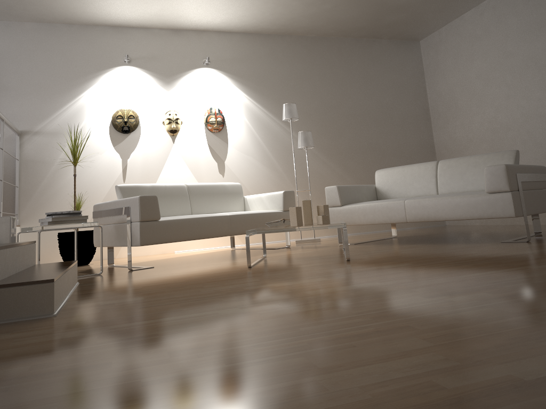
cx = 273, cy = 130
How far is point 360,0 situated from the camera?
5.64m

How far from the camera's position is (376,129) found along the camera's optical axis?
6671 millimetres

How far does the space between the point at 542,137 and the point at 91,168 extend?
201 inches

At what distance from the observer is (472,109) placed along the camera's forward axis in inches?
244

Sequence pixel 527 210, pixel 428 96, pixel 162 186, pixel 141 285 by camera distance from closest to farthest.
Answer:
pixel 141 285, pixel 527 210, pixel 162 186, pixel 428 96

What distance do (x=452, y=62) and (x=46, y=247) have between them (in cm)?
565

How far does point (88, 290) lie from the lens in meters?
2.69

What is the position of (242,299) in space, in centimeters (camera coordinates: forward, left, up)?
(200, 13, -73)

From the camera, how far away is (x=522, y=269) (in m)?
2.18

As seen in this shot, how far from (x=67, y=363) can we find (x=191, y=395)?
49 cm

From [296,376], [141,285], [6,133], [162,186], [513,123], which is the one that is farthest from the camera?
[513,123]

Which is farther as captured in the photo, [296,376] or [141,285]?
[141,285]

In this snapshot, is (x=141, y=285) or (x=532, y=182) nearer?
(x=141, y=285)

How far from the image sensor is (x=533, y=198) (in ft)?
12.0

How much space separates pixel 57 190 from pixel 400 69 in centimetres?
493

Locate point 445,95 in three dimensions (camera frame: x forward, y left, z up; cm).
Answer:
(668, -247, 50)

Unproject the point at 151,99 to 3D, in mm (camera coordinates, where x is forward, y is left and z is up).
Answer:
(5766, 1498, 371)

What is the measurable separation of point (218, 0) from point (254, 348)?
15.1 ft

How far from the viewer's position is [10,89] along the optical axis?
5.30 metres

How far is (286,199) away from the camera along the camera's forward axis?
477cm

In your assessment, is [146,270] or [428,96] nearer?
[146,270]

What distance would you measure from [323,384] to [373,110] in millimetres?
5989

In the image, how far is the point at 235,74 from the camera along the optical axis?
6.17 metres
